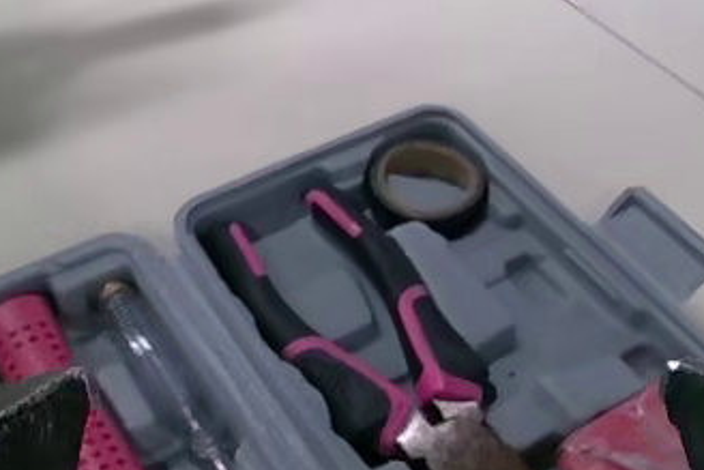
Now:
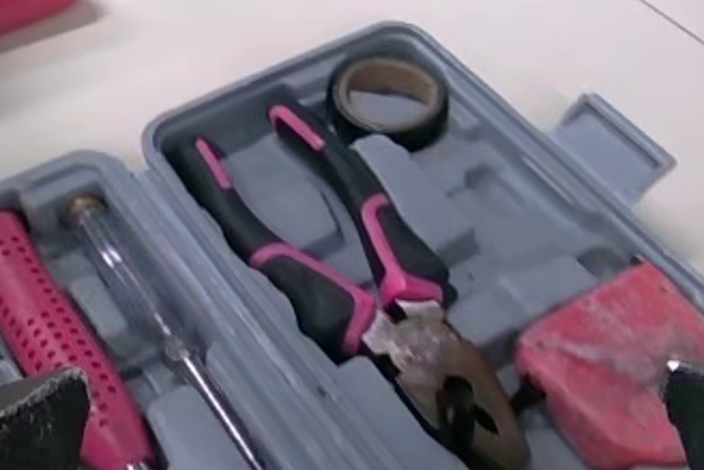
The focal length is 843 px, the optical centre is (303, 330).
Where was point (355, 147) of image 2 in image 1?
[392, 234]
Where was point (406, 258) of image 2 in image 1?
[444, 354]
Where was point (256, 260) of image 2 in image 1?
[289, 353]
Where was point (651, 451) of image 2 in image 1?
out of view
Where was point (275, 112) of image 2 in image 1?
[311, 196]
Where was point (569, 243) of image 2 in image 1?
[614, 341]
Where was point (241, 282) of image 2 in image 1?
[273, 376]
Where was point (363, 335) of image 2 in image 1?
[399, 437]
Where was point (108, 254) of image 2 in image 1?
[136, 341]
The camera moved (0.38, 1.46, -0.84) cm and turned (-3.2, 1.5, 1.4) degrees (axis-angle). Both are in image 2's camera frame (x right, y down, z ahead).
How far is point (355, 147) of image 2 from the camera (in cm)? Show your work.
Same point in image 1: (392, 234)
Lens distortion: small
Without the rotation = (392, 234) rotated by (3.2, -1.5, -1.4) degrees = (367, 184)
Shift in y = 184 - 147 = 37 px
Pixels from centre = 184 - 330 = -146 px
Depth = (focal length × move down - pixels from centre × move ahead) / shift = (843 × 1.46 - (-146) × (-0.84)) / 37 = (1230.78 - 122.64) / 37 = 1108.14 / 37 = 29.9 cm
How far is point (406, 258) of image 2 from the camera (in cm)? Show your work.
Same point in image 1: (444, 354)
Lens distortion: small
Without the rotation = (444, 354) rotated by (3.2, -1.5, -1.4) degrees = (421, 304)
Shift in y = 304 - 258 = 46 px
Pixels from centre = 304 - 330 = -26 px
Depth = (focal length × move down - pixels from centre × move ahead) / shift = (843 × 1.46 - (-26) × (-0.84)) / 46 = (1230.78 - 21.84) / 46 = 1208.94 / 46 = 26.3 cm
